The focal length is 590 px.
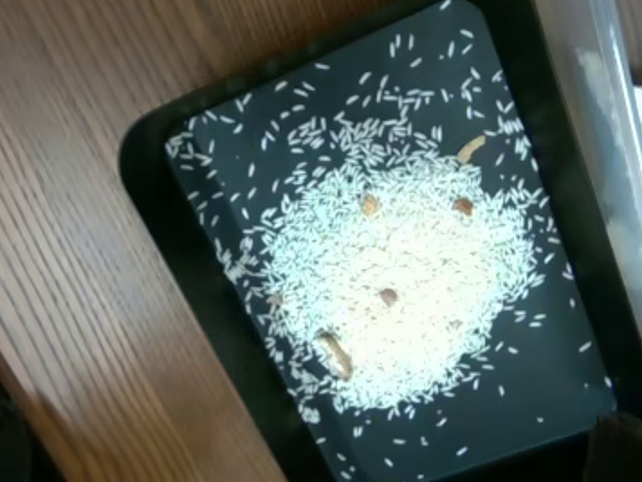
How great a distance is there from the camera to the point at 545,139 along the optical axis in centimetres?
28.2

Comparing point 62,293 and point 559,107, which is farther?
point 62,293

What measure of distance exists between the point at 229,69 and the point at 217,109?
0.79 inches

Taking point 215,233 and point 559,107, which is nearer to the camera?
point 559,107

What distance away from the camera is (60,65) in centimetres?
28.4

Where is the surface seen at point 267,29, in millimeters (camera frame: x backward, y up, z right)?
(-275, 100, -25)

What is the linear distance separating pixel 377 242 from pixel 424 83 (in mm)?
82

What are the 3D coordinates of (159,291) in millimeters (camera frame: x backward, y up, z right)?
(-322, -28, -89)

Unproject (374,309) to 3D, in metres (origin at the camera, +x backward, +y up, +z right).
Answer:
(-0.316, -0.037, 0.028)

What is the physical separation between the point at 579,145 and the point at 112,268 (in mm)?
246

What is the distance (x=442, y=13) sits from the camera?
0.267m

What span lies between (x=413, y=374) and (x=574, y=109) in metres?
0.161

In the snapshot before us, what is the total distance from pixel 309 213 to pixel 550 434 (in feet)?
0.625

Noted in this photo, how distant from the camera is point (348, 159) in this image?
290mm

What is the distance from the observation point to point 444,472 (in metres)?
0.351

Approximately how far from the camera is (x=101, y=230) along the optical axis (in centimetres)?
31.1

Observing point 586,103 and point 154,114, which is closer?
point 586,103

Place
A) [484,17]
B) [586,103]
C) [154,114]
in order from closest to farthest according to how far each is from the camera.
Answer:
[586,103], [484,17], [154,114]

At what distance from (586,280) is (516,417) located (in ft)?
0.294

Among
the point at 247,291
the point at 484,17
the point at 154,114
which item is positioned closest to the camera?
the point at 484,17

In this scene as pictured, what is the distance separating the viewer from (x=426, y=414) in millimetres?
338

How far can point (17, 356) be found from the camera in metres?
0.339

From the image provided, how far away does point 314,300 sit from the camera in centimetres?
31.5
